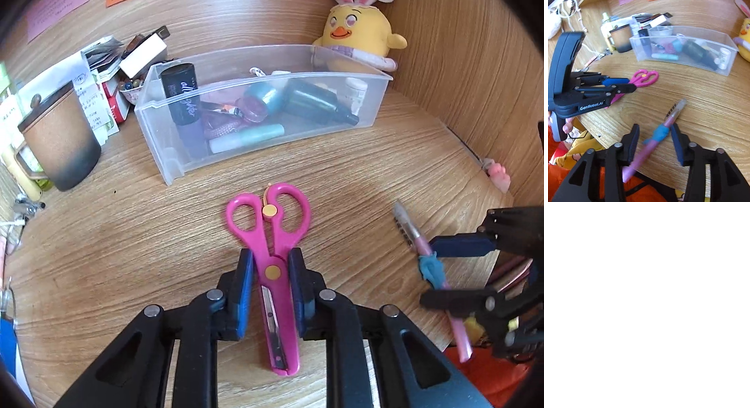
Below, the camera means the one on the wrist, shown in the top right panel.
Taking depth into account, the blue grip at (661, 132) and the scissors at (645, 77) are thirteen centimetres apart.
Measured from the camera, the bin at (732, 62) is thirteen centimetres away.
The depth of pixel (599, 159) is six centimetres.
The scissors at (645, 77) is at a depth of twenty centimetres.
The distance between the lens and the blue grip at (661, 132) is twelve centimetres.
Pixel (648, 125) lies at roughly fourteen centimetres from the camera.
